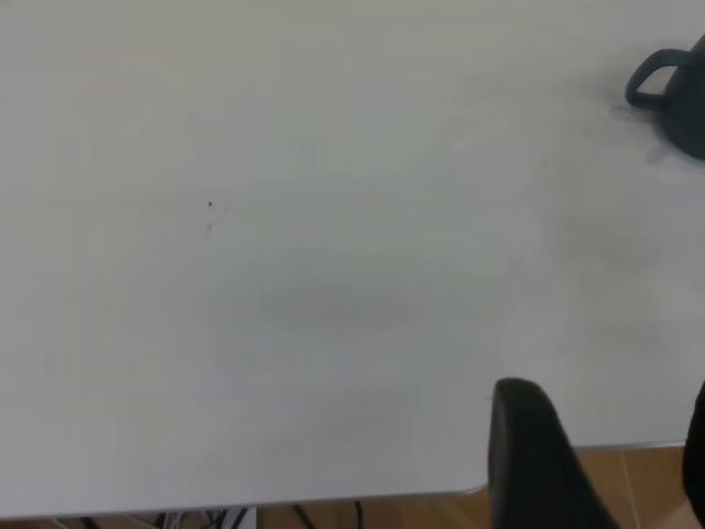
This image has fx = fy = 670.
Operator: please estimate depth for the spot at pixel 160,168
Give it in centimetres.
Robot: The depth is 56.8 centimetres.
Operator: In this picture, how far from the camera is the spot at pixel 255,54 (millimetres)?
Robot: That's 617 millimetres.
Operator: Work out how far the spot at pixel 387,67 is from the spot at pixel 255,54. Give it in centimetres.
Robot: ~12.1 centimetres
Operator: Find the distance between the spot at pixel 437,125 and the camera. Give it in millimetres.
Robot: Somewhere near 581 millimetres.
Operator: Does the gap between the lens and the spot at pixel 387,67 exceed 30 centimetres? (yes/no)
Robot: yes
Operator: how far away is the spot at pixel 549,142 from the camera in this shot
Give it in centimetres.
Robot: The camera is 57.0 centimetres from the spot at pixel 549,142.
